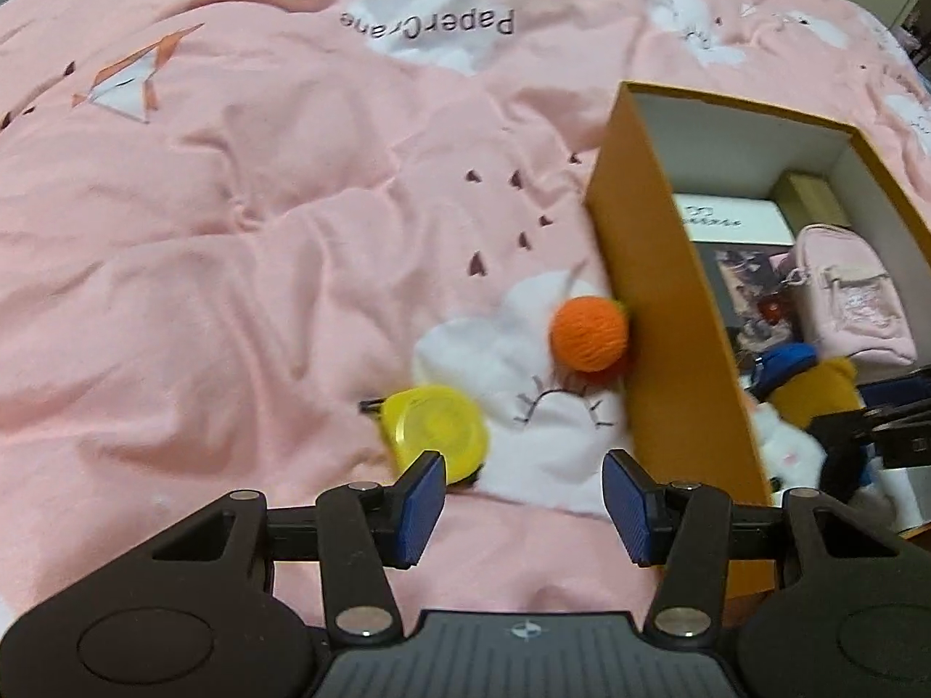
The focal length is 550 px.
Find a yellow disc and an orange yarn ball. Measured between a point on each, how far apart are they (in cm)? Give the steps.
Yellow disc: pixel (428, 418), depth ≈ 25.2 cm
Orange yarn ball: pixel (589, 326), depth ≈ 28.7 cm
Difference in the image plane ≈ 9.1 cm
Depth difference = 28.7 − 25.2 = 3.5 cm
Total distance = √(difference in the image plane² + depth difference²) = √(9.1² + 3.5²) = 9.7 cm
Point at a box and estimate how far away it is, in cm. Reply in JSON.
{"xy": [670, 139], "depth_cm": 33.5}
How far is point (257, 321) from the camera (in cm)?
22.2
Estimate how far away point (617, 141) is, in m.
0.317
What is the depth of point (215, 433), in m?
0.184
